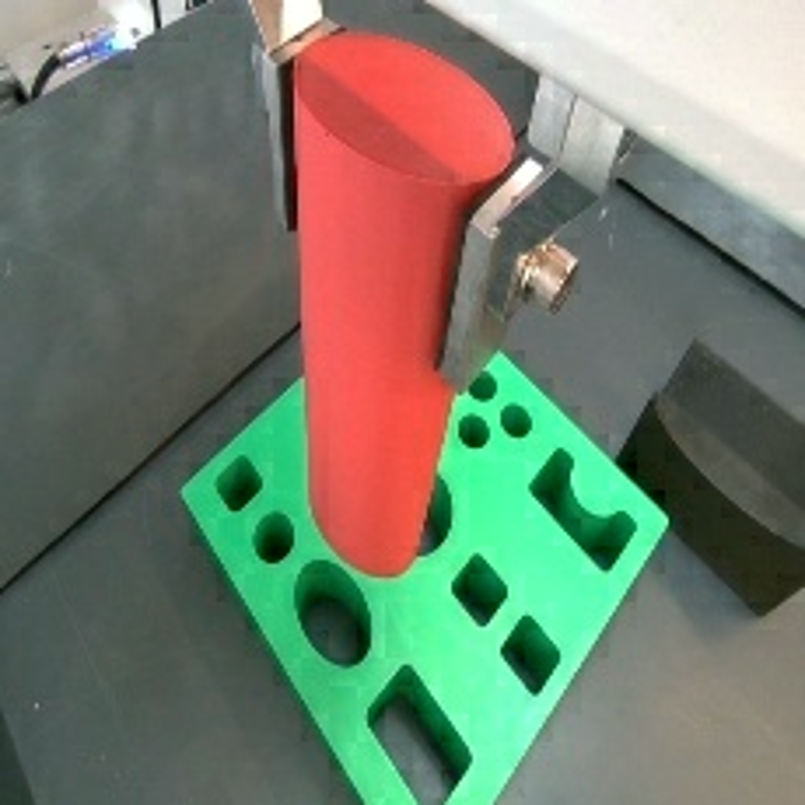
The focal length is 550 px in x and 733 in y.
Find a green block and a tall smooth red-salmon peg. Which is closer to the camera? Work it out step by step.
Green block: pixel (439, 649), depth ≈ 32.3 cm
Tall smooth red-salmon peg: pixel (383, 316), depth ≈ 14.2 cm
Comparison: 14.2 < 32.3
Closer to the camera: tall smooth red-salmon peg
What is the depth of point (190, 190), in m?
0.441
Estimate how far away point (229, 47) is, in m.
0.448
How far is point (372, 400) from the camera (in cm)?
16.1
